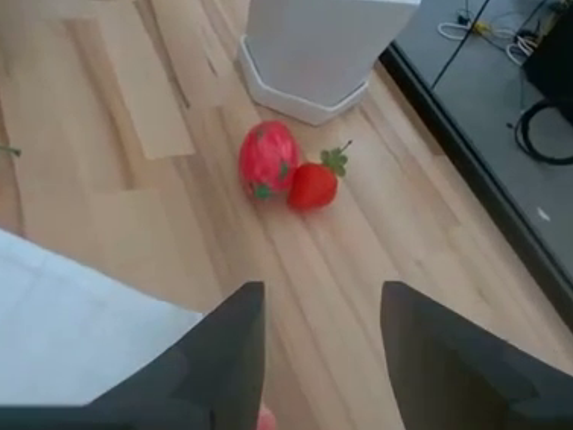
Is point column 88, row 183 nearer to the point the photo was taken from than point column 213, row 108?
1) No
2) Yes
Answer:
2
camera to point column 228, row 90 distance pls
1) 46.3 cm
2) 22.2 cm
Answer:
1
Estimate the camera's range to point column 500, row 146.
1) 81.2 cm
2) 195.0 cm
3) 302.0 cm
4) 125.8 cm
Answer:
2
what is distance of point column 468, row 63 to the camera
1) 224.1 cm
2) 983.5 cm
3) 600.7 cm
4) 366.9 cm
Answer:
1
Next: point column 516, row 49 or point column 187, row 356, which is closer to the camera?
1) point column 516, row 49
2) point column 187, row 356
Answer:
2
